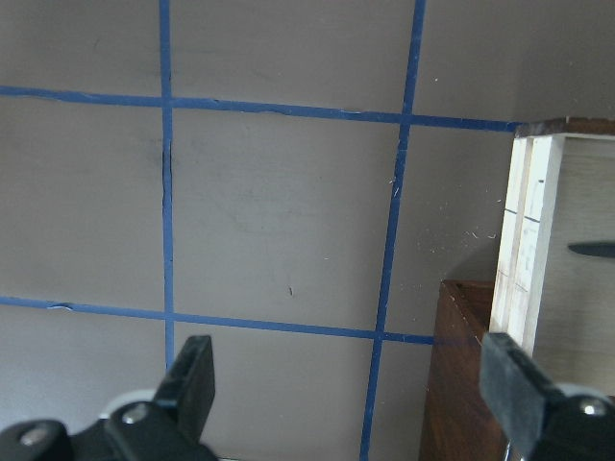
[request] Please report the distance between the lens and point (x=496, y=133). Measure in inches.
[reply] Close to 17.3 inches.
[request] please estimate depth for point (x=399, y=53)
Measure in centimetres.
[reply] Roughly 42.5 centimetres from the viewpoint.
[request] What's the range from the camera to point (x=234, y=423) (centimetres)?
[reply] Close to 53.9 centimetres.
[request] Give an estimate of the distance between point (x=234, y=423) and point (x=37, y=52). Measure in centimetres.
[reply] approx 45.5 centimetres
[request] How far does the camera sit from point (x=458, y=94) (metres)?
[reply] That's 0.431 metres.
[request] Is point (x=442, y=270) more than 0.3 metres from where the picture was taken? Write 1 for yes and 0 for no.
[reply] 1
